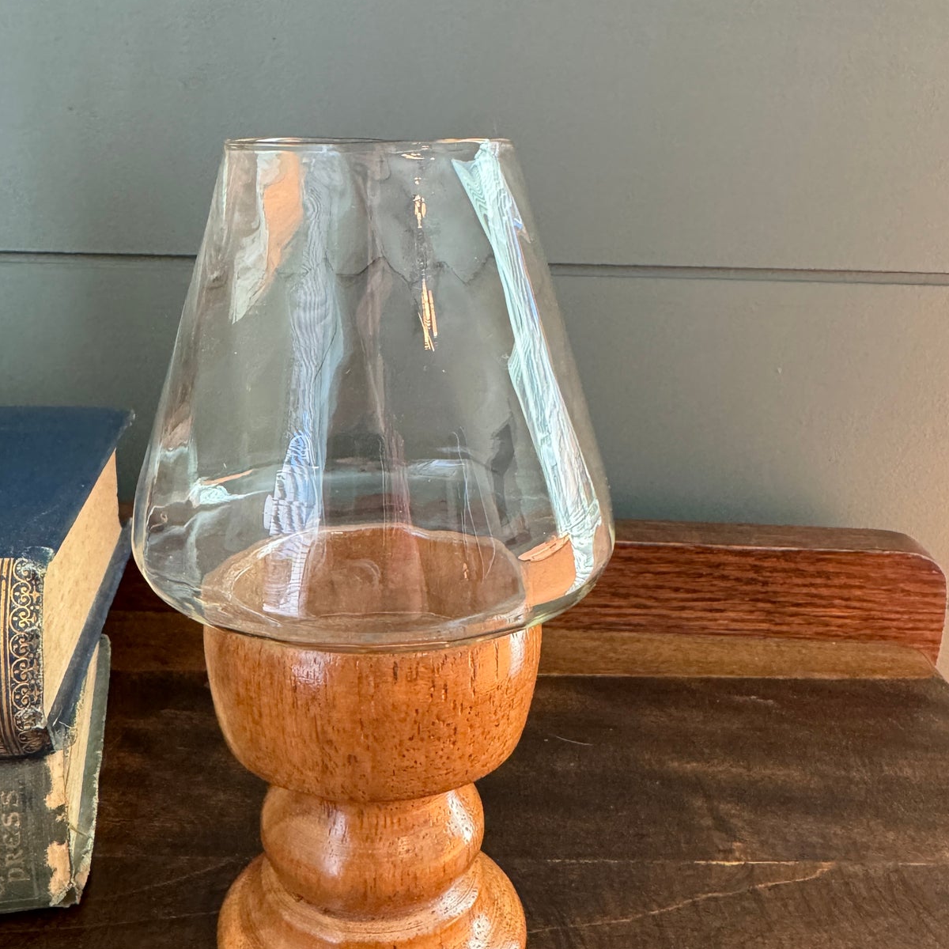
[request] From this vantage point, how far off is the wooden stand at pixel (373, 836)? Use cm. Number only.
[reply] 39.7
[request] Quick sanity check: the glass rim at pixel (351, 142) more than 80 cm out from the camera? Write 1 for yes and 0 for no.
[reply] 0
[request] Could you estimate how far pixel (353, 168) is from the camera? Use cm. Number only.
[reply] 35.5
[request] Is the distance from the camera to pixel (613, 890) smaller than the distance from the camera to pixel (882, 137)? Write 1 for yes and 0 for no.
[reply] 1
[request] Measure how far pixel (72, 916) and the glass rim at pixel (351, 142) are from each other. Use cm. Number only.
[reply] 21.6
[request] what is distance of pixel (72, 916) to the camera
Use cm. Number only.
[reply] 43.9
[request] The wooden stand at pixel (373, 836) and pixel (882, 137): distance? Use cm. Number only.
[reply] 29.9
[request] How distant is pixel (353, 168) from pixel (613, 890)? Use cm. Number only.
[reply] 20.9
